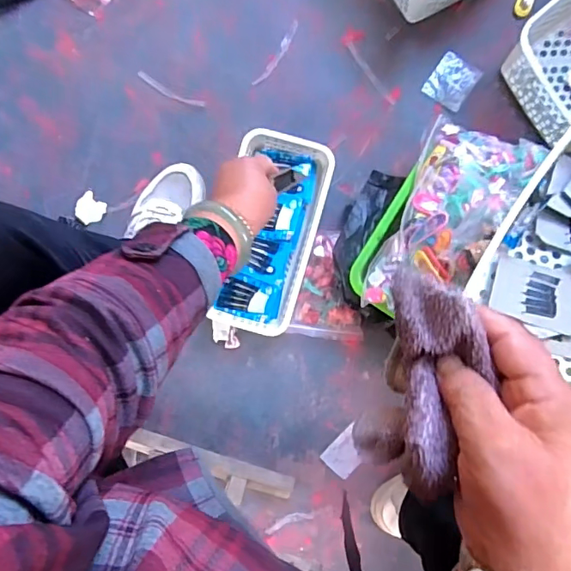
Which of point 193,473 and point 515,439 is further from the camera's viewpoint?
point 193,473

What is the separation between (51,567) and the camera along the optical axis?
15.7 centimetres

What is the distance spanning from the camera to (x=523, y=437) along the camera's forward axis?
0.21 metres

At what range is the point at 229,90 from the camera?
721 millimetres

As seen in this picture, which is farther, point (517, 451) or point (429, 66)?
point (429, 66)

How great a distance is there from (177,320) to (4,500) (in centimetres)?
19.9

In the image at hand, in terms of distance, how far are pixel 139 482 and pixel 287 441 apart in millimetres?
368

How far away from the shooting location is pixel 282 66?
0.73 metres

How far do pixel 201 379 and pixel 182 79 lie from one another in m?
0.44

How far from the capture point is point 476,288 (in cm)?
51.0

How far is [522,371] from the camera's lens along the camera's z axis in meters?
0.23

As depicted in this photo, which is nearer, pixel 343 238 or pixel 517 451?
pixel 517 451

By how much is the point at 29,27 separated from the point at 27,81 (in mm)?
74

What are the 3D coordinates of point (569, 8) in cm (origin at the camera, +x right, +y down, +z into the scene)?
(38.4, -37.3, 73.3)

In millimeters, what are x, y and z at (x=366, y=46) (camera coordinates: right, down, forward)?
(111, -335, 739)

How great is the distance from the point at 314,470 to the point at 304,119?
0.52 meters

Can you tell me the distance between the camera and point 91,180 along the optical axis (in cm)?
72.9

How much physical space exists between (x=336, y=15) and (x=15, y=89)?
18.87 inches

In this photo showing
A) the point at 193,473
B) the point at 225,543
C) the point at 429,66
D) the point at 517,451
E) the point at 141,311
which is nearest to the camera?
the point at 517,451

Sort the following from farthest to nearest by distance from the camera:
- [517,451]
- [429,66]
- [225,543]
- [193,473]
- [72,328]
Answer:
[429,66] → [193,473] → [72,328] → [225,543] → [517,451]

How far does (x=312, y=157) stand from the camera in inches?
27.97

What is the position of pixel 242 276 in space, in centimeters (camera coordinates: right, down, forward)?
(-6.3, -1.0, 69.0)

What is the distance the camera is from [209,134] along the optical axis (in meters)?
0.72
